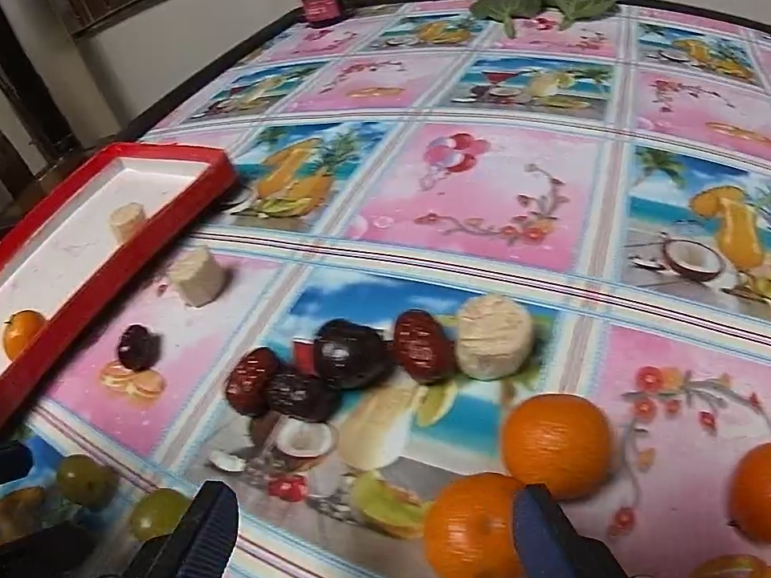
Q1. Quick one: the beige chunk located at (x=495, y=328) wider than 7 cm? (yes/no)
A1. No

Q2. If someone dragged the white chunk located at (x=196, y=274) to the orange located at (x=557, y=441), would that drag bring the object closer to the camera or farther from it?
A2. Closer

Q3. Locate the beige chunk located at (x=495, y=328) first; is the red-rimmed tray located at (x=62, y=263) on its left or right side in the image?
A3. Left

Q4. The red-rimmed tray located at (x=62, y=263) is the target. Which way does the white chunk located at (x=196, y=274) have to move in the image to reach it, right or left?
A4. Left

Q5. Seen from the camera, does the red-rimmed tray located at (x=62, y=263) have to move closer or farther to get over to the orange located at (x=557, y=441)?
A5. Closer

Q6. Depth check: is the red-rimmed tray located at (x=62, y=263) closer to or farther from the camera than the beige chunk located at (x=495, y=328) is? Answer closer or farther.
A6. Farther

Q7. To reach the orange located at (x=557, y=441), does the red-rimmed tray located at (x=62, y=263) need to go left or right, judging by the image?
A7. Right

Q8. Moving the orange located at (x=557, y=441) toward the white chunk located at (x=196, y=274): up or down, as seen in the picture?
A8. Up

